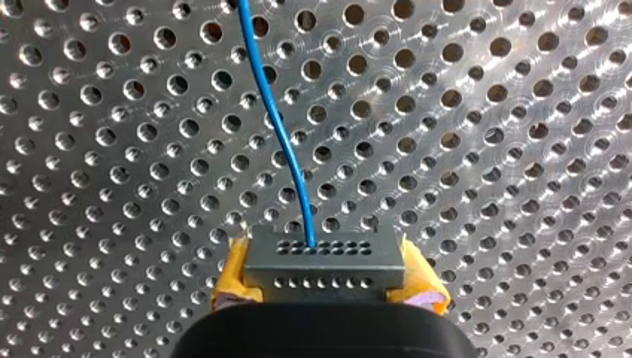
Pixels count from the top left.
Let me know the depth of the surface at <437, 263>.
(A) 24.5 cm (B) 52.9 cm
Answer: (A)
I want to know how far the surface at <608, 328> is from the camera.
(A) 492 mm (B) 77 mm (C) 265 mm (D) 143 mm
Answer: (C)
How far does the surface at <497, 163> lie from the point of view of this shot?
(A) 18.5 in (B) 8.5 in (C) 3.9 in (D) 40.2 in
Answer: (B)
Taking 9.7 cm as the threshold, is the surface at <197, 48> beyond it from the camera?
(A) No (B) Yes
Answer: (B)
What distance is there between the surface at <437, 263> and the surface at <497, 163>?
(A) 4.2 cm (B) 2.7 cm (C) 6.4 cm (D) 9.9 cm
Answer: (C)
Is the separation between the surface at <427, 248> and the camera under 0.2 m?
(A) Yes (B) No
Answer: (B)
